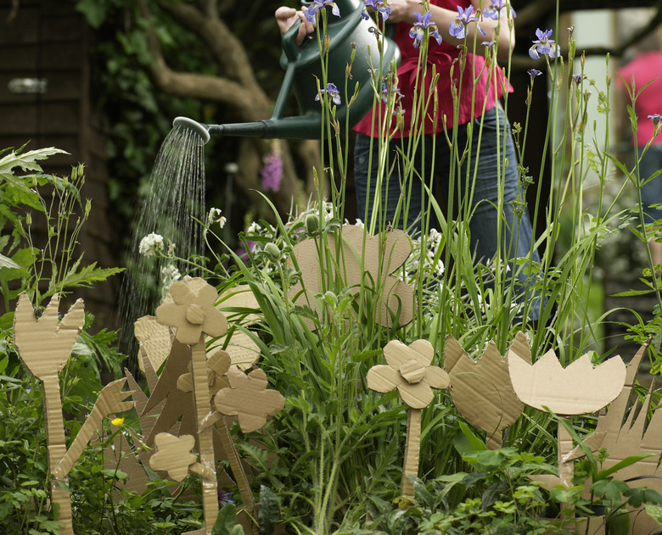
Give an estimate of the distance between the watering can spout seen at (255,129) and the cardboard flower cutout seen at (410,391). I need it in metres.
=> 0.86m
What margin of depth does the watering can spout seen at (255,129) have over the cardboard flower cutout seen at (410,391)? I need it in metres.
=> 0.60m
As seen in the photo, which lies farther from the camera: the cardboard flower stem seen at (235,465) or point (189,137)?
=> Point (189,137)
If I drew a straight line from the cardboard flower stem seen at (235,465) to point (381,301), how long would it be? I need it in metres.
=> 0.43m
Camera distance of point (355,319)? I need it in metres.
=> 2.38m
